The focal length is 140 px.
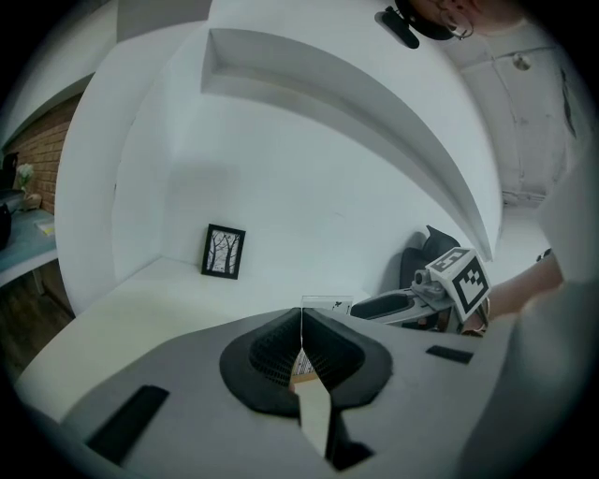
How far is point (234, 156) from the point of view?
1.189 feet

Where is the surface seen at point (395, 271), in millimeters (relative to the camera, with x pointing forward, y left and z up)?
(638, -482, -170)

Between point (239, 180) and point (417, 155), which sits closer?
point (239, 180)

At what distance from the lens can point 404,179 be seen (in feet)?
1.78

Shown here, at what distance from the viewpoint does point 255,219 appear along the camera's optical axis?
41.8cm

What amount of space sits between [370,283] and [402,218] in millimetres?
342

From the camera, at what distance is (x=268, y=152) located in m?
0.39

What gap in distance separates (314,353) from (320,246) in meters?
0.42

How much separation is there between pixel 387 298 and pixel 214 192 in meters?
0.49

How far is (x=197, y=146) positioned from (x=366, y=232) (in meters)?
0.66

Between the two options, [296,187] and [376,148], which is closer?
[296,187]

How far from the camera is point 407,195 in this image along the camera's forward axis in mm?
565

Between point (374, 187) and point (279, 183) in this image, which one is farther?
point (374, 187)

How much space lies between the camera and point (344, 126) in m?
0.42

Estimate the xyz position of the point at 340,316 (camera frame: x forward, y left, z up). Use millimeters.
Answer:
(89, -27, -54)

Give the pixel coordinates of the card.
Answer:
(328, 305)

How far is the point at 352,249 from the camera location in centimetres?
53.4

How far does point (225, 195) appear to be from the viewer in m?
0.38
